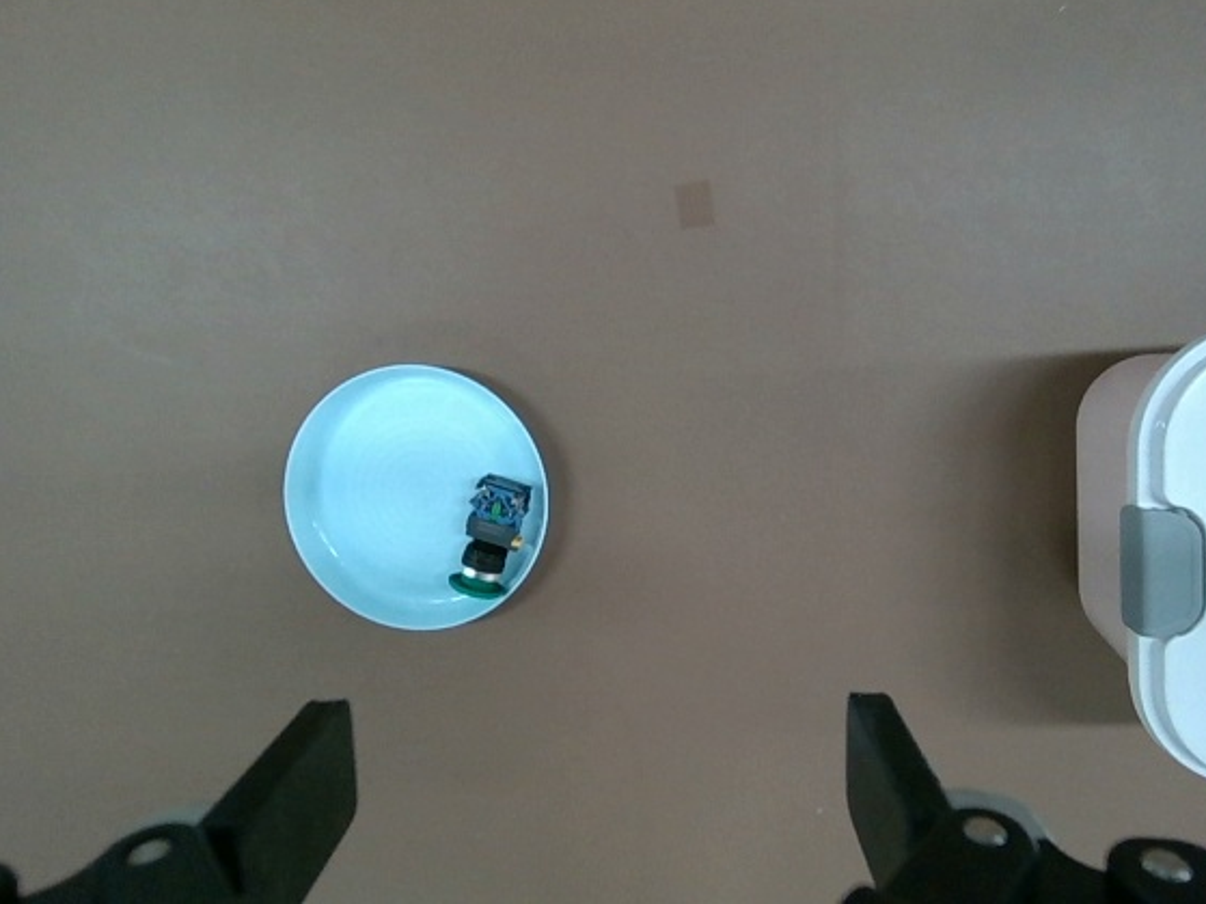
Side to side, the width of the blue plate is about eighteen centimetres.
